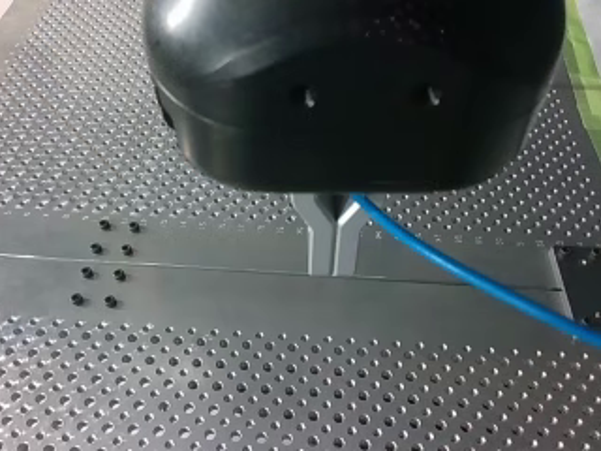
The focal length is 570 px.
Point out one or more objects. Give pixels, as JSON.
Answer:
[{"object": "blue cable", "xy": [485, 282]}]

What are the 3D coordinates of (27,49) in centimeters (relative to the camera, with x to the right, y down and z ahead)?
(-36.9, -23.7, 77.5)

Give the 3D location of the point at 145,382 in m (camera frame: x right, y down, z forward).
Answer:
(-0.129, 0.130, 0.469)

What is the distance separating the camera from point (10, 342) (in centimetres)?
48.3

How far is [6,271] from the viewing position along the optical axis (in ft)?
1.746

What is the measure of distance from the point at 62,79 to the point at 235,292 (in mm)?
406

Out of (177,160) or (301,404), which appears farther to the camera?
(177,160)

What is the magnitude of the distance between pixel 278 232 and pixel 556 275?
0.269 m

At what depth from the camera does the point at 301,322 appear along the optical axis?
0.506m

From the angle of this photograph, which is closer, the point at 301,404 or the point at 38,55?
the point at 301,404

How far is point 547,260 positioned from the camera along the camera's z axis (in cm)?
56.2

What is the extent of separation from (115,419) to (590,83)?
0.697 metres

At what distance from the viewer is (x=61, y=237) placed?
0.561m

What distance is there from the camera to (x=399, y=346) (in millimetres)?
493

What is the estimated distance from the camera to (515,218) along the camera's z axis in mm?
596

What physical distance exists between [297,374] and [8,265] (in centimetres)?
29.5

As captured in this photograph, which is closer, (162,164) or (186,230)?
(186,230)

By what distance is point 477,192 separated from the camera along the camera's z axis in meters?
0.620
